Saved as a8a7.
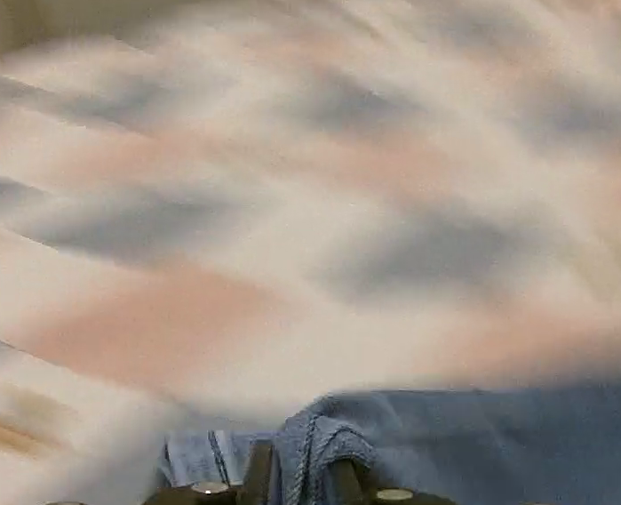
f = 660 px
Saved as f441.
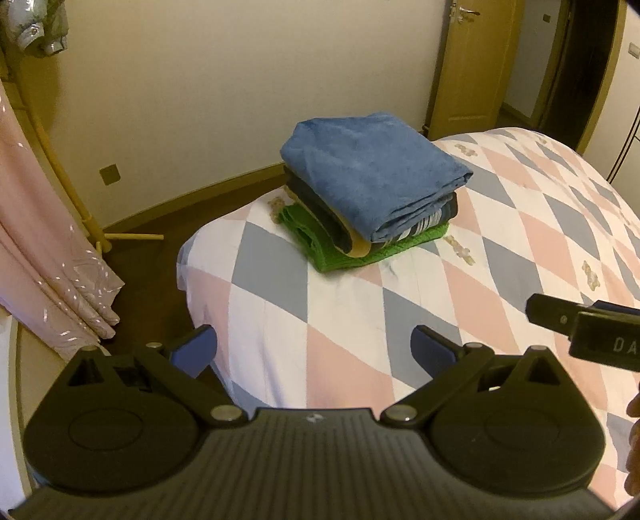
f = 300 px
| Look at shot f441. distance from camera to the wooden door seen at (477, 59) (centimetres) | 143 |
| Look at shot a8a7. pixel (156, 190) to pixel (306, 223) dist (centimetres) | 16 |
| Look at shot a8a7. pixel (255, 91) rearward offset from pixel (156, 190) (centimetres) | 15 |
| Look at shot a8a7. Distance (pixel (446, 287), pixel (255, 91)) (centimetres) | 40 |
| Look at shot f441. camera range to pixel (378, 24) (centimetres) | 116 |
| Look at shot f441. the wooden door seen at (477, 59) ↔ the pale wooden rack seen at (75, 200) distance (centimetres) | 236 |
